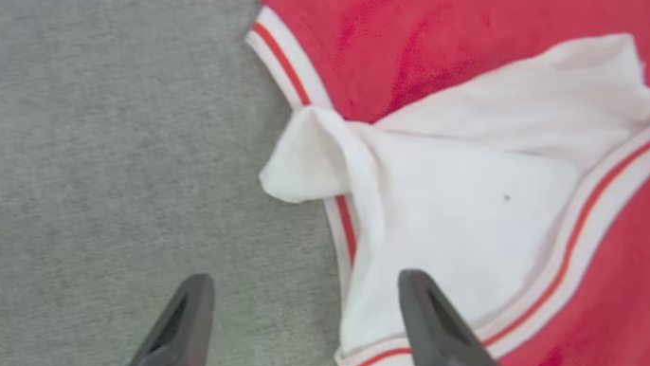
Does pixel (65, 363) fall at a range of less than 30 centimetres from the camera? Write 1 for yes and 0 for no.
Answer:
1
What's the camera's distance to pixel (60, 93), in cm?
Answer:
From the lens, pixel (60, 93) is about 17.8 centimetres away.
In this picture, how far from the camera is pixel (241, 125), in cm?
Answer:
The distance from the camera to pixel (241, 125) is 17.9 centimetres.
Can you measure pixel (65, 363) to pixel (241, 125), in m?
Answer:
Taking depth into account, pixel (65, 363) and pixel (241, 125) are 0.110 metres apart.
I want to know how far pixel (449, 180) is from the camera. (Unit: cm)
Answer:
Looking through the camera, pixel (449, 180) is about 16.1 centimetres away.
